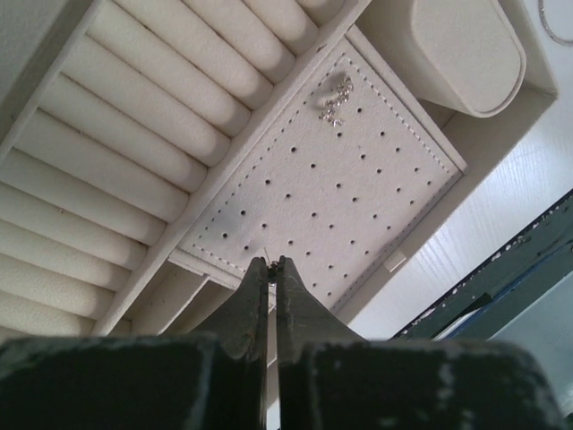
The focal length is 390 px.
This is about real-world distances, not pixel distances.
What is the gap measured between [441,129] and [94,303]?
0.180 meters

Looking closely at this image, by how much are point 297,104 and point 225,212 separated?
0.050 m

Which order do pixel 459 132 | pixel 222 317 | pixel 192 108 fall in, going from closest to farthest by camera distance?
pixel 222 317 → pixel 192 108 → pixel 459 132

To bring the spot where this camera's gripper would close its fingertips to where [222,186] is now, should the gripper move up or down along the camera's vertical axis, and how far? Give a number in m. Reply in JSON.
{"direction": "up", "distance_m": 0.029}

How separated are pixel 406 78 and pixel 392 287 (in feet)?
0.733

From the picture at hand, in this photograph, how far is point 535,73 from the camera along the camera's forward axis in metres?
0.171

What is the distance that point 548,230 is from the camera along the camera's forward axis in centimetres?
38.8

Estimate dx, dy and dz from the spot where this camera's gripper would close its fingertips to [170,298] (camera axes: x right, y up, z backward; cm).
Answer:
(-4.5, -1.8, -1.5)

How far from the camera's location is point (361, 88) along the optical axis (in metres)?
0.149

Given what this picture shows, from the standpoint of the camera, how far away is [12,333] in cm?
14.5

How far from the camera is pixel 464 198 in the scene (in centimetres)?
18.5

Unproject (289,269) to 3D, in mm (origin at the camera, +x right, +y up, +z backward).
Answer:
(1, -18, -125)

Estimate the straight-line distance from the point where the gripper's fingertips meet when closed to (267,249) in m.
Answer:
0.021

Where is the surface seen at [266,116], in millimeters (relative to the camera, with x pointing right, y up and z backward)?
(-7, 35, -139)

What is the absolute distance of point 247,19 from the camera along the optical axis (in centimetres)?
12.8

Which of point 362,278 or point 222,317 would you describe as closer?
point 222,317

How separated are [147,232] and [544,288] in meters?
0.459

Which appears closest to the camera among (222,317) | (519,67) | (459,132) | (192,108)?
(222,317)

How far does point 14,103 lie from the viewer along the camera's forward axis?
0.356 feet

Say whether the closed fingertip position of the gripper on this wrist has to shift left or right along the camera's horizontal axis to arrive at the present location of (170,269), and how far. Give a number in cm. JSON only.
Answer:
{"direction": "left", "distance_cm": 4.4}

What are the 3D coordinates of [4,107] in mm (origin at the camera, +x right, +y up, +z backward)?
(-81, 31, -107)

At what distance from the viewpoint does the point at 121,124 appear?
0.128 metres

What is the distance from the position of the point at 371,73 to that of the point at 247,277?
0.090 m

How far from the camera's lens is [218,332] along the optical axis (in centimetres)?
7.6

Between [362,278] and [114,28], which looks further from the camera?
[362,278]

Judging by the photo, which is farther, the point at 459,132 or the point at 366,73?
the point at 459,132

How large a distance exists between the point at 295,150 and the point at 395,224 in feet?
0.228
